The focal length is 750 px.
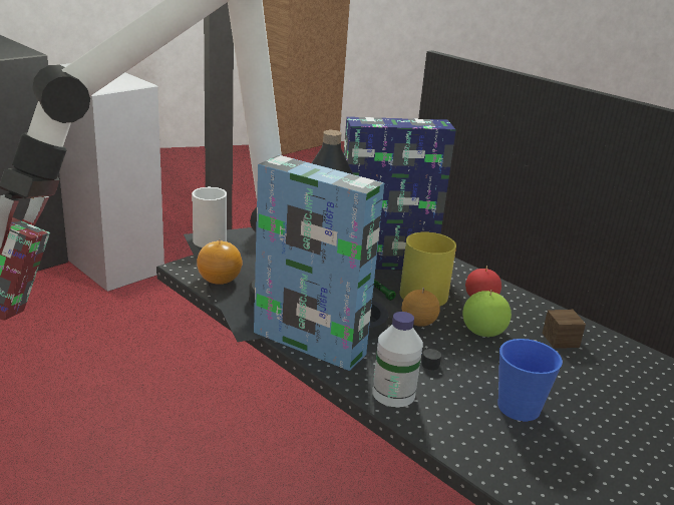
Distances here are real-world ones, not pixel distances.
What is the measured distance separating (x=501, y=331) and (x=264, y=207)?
17.94 inches

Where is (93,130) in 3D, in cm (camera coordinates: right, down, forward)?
(-79.3, -39.8, 241.7)

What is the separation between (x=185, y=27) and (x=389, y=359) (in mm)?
552

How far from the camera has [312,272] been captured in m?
1.138

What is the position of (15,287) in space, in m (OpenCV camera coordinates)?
(-0.454, 0.049, 1.043)

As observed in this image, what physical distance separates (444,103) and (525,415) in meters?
0.918

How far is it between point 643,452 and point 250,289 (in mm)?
671

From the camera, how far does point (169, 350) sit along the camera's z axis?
2.388m

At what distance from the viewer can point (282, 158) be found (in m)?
1.144

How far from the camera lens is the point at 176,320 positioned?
2550mm

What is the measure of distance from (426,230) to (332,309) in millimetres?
385

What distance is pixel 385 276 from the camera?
4.806 ft

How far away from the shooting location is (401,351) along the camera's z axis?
41.75 inches

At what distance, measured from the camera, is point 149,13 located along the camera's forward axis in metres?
1.030

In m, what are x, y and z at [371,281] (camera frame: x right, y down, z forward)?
(0.053, 0.044, 1.146)

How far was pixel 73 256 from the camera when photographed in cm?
281.5

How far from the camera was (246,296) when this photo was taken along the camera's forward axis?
135.7 centimetres

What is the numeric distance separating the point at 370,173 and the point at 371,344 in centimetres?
33.2
